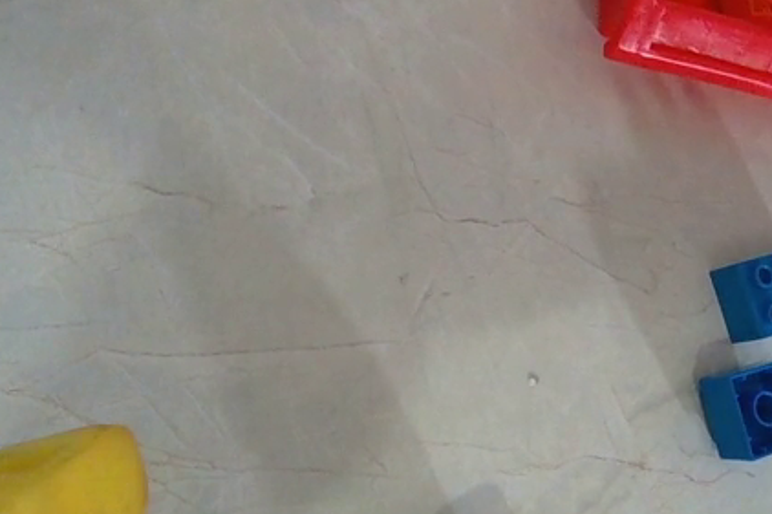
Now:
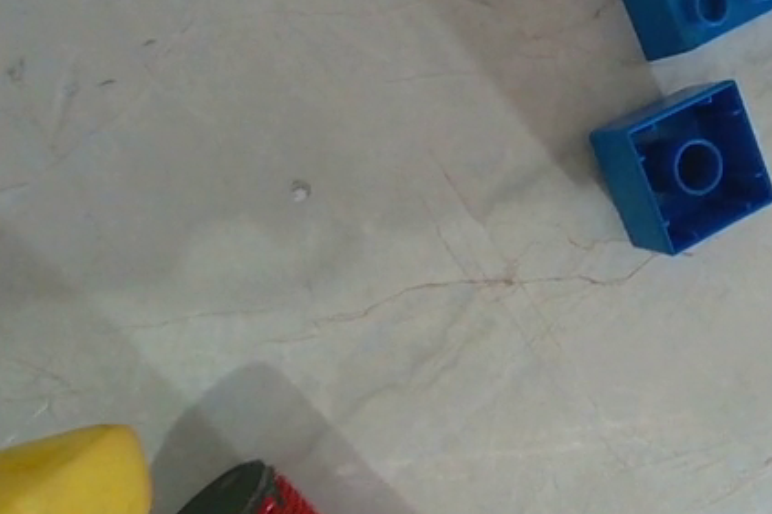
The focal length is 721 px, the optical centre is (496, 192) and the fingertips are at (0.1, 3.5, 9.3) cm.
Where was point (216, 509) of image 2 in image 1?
out of view
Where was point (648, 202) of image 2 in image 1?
[738, 423]
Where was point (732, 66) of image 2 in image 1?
out of view
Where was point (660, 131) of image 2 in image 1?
[746, 382]
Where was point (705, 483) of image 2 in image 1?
out of view
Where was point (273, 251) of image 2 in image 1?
[512, 413]
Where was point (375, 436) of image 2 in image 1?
out of view
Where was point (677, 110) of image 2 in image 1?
[758, 370]
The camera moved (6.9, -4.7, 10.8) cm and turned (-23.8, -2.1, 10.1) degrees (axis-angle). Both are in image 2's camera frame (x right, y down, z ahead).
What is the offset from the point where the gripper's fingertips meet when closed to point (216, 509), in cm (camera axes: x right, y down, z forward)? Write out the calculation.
Match in image 1: out of view, so can't triangulate
Estimated depth ≈ 14.2 cm
Right of the camera = (x − centre x) × depth / focal length = (216 − 496) × 14.2 / 721 = -5.5 cm
Down from the camera = (y − centre y) × depth / focal length = (509 − 192) × 14.2 / 721 = 6.2 cm
Offset = (right, down, depth) − fingertips = (-5.5, 6.2, 14.2) − (0.1, 3.5, 9.3) = (-5.6, 2.7, 4.9) cm
Would the fingertips close on that exact spot? no
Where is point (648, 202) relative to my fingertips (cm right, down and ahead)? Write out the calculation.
Match in image 1: (738, 423)
Lens distortion: small
Corrected for the turn = (738, 423) rotated by (23.8, 2.1, -10.1) degrees = (770, 71)
Disparity in y = 71 − 202 = -131 px
Pixels from centre = 71 − 192 = -121 px
Depth = (focal length × move down − pixels from centre × move ahead) / disparity = (721 × (-4.7) − (-121) × 10.8) / (-131) = (-3388.7 − (-1306.8)) / (-131) = -2081.9 / (-131) = 15.9 cm
Right of the camera = (x − centre x) × depth / focal length = (648 − 496) × 15.9 / 721 = 3.4 cm
Down from the camera = (y − centre y) × depth / focal length = (202 − 192) × 15.9 / 721 = 0.2 cm
Offset = (right, down, depth) − fingertips = (3.4, 0.2, 15.9) − (0.1, 3.5, 9.3) = (3.3, -3.3, 6.6) cm
Would the fingertips close on that exact spot? no
